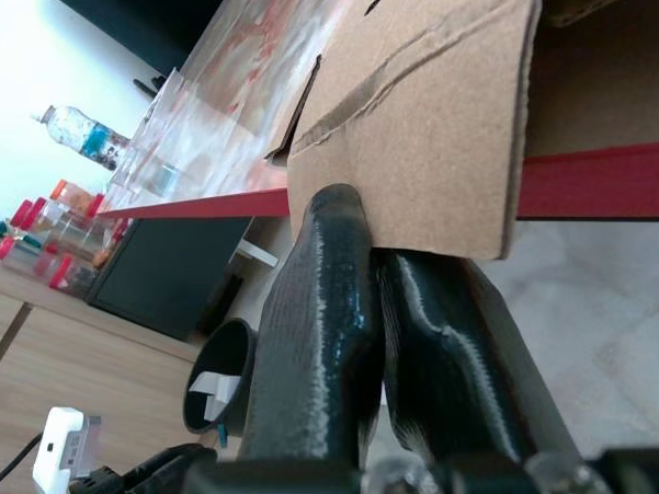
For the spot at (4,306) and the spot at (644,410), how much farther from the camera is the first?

Close to 40.9 cm.

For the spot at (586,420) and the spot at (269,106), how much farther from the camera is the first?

Close to 46.0 cm.

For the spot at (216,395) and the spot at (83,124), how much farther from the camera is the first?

Close to 30.4 cm.

